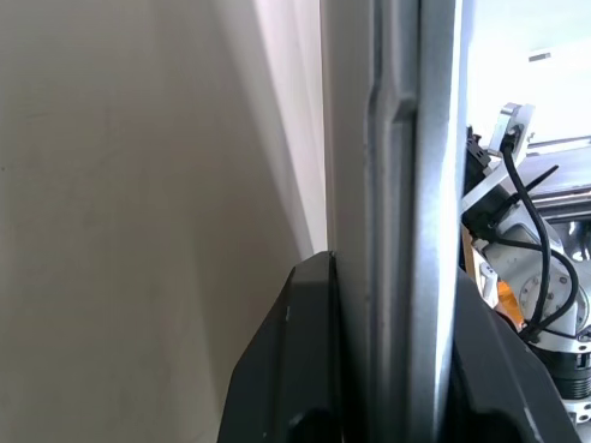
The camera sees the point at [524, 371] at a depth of 2.4 inches.
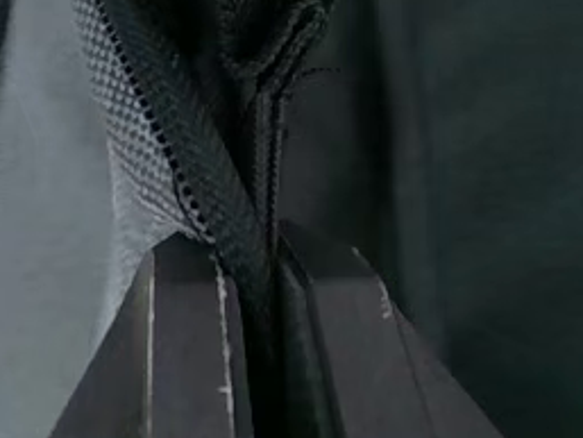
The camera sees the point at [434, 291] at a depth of 6.6 inches.
